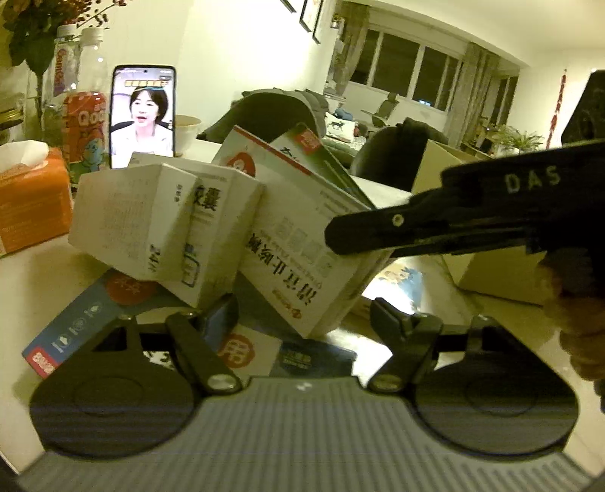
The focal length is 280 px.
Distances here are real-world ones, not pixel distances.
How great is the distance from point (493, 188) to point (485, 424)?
0.076 meters

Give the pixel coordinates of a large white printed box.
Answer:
(295, 257)

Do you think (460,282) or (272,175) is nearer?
(272,175)

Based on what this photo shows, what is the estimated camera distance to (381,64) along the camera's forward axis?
373.5 cm

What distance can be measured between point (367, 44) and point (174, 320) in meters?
4.771

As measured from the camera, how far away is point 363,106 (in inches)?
156.83

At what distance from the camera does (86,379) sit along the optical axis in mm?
47

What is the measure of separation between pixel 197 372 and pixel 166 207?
0.107 metres

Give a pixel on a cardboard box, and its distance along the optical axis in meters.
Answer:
(492, 265), 0.248 meters

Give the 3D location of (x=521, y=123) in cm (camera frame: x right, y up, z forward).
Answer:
(279.8, 146.8, 263.8)

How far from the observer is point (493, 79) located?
3.216 m

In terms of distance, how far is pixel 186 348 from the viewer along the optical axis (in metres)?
0.073

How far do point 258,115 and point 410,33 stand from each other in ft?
12.856

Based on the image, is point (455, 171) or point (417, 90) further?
point (417, 90)

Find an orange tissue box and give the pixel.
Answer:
(30, 201)

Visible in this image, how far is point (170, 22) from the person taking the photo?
479 mm

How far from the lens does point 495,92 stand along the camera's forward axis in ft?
10.855

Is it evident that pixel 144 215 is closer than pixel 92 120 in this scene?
Yes

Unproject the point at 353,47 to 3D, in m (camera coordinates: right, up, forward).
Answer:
(0.714, 2.825, 3.498)

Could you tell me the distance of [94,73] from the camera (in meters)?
0.214
